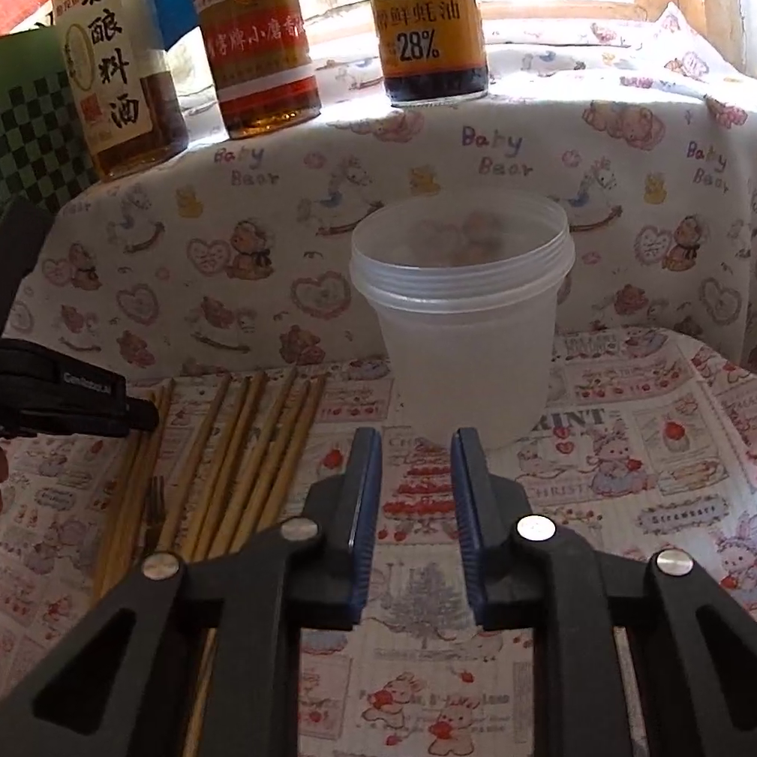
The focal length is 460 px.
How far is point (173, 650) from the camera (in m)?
0.049
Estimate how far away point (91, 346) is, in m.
0.290
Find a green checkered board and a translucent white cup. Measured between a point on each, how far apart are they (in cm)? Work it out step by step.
Green checkered board: at (41, 163), depth ≈ 20.9 cm
Translucent white cup: at (462, 274), depth ≈ 15.6 cm
Difference across the image ≈ 27.0 cm
Depth difference = 20.9 − 15.6 = 5.3 cm
Straight-line distance = √(difference across the image² + depth difference²) = √(27.0² + 5.3²) = 27.5 cm
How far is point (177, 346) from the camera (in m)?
0.290
